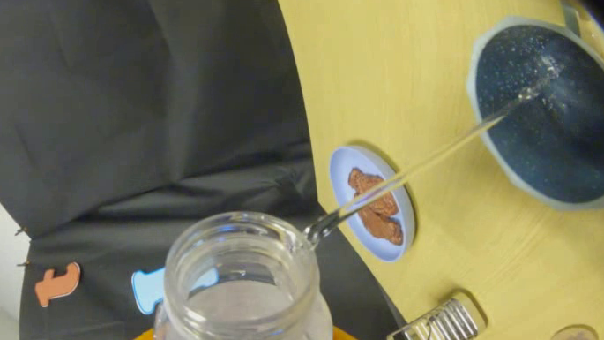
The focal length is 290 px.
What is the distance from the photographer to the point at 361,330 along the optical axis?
0.54m

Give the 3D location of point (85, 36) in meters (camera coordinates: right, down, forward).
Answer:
(-0.678, -0.567, 0.672)

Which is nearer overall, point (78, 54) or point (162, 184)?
point (78, 54)

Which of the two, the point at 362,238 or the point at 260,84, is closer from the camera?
the point at 362,238

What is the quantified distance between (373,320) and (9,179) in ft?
5.14

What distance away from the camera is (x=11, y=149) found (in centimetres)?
75.9

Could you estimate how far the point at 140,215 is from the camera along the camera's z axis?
37.32 inches

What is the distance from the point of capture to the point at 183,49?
2.643 ft

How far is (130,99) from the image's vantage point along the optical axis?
2.775ft

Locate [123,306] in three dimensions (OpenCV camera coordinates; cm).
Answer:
(-52.3, 45.7, 65.0)

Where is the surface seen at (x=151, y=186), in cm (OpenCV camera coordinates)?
(-58.6, 6.2, 102.4)

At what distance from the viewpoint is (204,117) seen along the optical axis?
0.94 metres

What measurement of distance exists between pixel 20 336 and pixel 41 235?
0.65 m

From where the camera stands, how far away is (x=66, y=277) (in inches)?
30.27

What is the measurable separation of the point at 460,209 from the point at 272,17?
0.85m

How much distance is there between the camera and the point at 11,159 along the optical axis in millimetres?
779

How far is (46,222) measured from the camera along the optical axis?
97.4 centimetres

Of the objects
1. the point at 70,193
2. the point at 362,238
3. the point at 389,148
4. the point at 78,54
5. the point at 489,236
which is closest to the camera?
the point at 489,236

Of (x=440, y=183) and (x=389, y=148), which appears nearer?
(x=440, y=183)

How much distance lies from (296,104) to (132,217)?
30.44 inches

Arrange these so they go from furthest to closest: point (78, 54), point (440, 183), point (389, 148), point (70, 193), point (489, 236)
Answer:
1. point (70, 193)
2. point (78, 54)
3. point (389, 148)
4. point (440, 183)
5. point (489, 236)

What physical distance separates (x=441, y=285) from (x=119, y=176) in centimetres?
111.2

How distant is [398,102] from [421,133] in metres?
0.04
